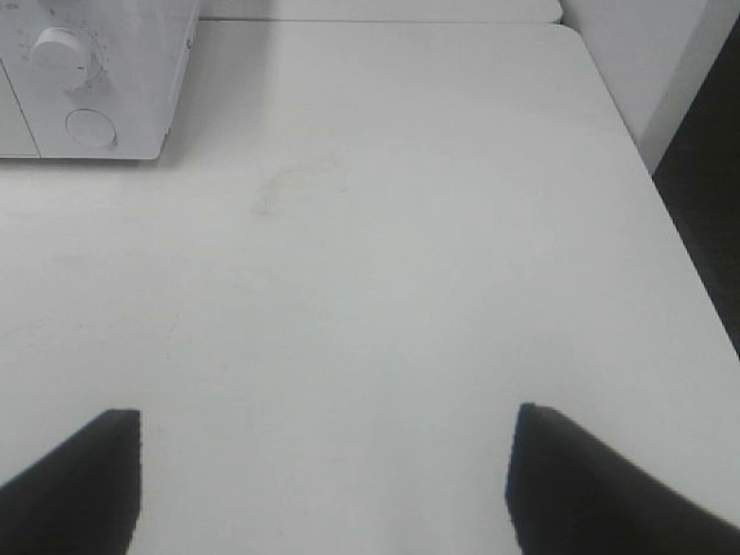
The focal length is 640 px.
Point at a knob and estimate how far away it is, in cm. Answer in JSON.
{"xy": [62, 58], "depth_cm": 42.6}
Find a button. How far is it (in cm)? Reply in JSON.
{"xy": [91, 128], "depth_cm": 48.8}
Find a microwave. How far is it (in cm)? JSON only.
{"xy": [20, 78], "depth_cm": 45.5}
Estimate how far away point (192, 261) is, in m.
0.463
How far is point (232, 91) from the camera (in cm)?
59.9
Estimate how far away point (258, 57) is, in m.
0.635
